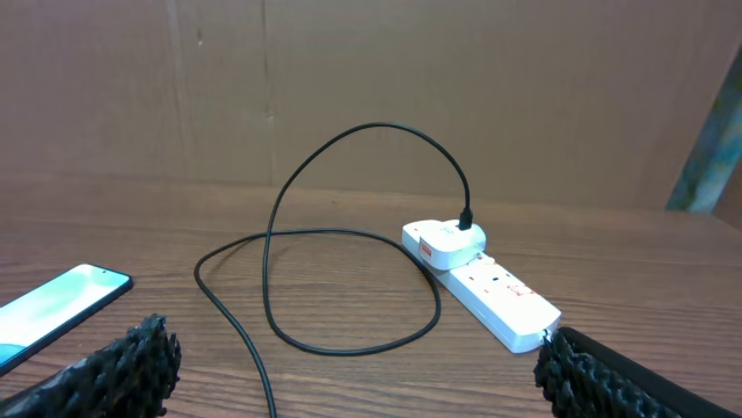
Input: Left of the end effector or right of it, where's the phone?
Output: My answer: left.
